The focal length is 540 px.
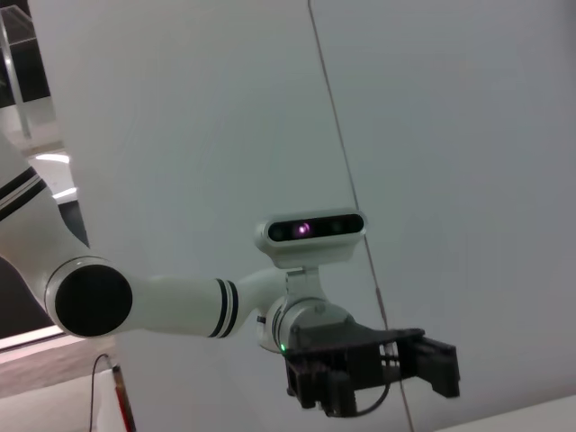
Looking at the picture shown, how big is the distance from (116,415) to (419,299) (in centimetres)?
157.7

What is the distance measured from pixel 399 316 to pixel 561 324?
0.755 feet

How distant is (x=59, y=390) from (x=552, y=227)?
334.8cm

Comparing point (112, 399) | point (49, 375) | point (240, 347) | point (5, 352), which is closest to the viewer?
point (240, 347)

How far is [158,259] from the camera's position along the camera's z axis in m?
0.760

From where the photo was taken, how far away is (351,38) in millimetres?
770

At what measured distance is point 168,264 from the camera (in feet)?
2.493

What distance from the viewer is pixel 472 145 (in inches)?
30.52

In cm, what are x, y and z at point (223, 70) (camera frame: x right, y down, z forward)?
(-9.8, -20.5, 76.2)

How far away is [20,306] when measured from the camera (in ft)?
15.936

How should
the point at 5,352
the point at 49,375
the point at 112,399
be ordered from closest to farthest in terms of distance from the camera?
the point at 112,399 → the point at 49,375 → the point at 5,352

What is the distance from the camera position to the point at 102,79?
2.493 ft

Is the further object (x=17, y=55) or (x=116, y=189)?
(x=17, y=55)

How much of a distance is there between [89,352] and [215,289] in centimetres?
393.8

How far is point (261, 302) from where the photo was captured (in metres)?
0.543

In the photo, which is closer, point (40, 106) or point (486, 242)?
point (486, 242)

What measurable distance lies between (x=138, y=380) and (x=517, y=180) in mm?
598

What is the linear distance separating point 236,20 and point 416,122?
0.951 ft

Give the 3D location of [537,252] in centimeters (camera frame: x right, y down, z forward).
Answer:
(34.5, 5.0, 77.8)

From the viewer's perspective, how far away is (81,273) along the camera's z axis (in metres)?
0.453

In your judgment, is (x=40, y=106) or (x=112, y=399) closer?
(x=112, y=399)

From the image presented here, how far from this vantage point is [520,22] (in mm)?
782

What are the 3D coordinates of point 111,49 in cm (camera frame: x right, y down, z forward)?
(-25.3, -23.2, 76.0)
